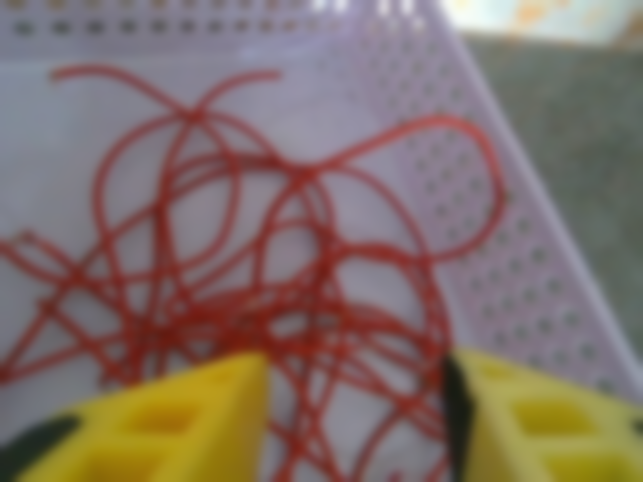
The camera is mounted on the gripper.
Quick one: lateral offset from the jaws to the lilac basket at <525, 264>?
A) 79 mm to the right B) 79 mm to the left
A) 79 mm to the right
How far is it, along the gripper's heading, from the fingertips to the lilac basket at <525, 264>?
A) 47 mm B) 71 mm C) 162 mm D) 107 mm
D) 107 mm
